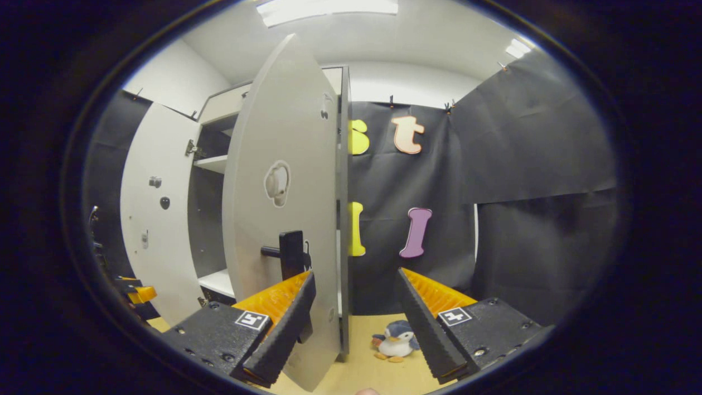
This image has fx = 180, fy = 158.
Pixel 438,107 lies at roughly 968 mm from the camera.
Along the camera's viewing axis, pixel 468,254 is 794 mm out.
Of the two, pixel 213,269 and pixel 453,182, the one nearest the camera is pixel 213,269.
The image puts pixel 392,205 at a depth of 884 mm.
The image puts pixel 450,128 at a depth of 912 mm.
